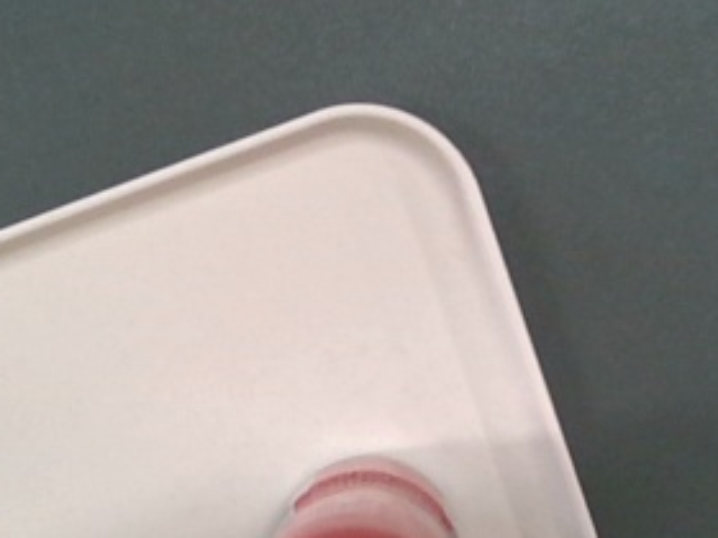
the spot at pixel (193, 521) depth:
11.3 inches
range the spot at pixel (193, 521) to the spot at pixel (567, 421):
4.5 inches
the spot at pixel (447, 339) z distance from camera:
11.1 inches
the spot at pixel (298, 362) range from camera:
11.2 inches
